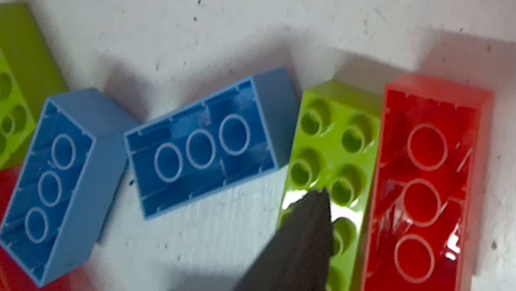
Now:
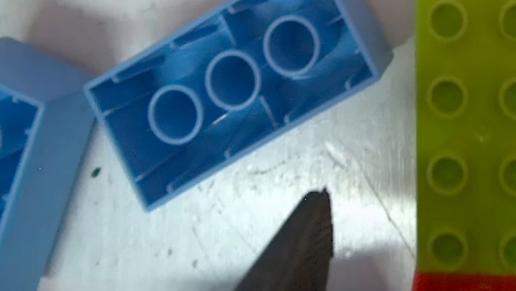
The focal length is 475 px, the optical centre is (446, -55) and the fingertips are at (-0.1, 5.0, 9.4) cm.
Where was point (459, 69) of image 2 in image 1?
[310, 158]
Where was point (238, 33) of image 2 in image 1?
[213, 115]
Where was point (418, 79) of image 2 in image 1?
[291, 162]
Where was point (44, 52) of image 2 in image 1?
[110, 100]
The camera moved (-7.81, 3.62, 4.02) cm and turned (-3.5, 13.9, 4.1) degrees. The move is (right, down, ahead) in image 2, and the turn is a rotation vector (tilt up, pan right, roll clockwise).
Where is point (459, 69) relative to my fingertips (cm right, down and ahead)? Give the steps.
Same point in image 1: (310, 158)
Lens distortion: small
Without the rotation = (310, 158) rotated by (3.5, -13.9, -4.1) degrees = (196, 158)
Parallax in x = 196 - 459 = -263 px
Pixels from centre = 196 - 446 = -250 px
Depth = (focal length * move right - pixels from centre * move ahead) / parallax = (475 * (-7.81) - (-250) * 4.02) / (-263) = (-3709.75 - (-1005)) / (-263) = -2704.75 / (-263) = 10.3 cm
Right of the camera ~ 0.3 cm
Down from the camera ~ 2.5 cm
From the fingertips = (right, down, depth) - fingertips = (0.3, 2.5, 10.3) - (-0.1, 5.0, 9.4) = (0.4, -2.5, 0.9) cm
If I closed now, would that point be between the fingertips? no
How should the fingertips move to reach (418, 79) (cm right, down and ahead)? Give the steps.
Same point in image 1: (291, 162)
Lens distortion: small
Without the rotation = (291, 162) rotated by (3.5, -13.9, -4.1) degrees = (174, 166)
Parallax in x = 174 - 418 = -244 px
Pixels from centre = 174 - 446 = -272 px
Depth = (focal length * move right - pixels from centre * move ahead) / parallax = (475 * (-7.81) - (-272) * 4.02) / (-244) = (-3709.75 - (-1093.44)) / (-244) = -2616.31 / (-244) = 10.7 cm
Right of the camera ~ -0.6 cm
Down from the camera ~ 2.8 cm
From the fingertips = (right, down, depth) - fingertips = (-0.6, 2.8, 10.7) - (-0.1, 5.0, 9.4) = (-0.5, -2.2, 1.3) cm
If I closed now, would that point be between the fingertips? no
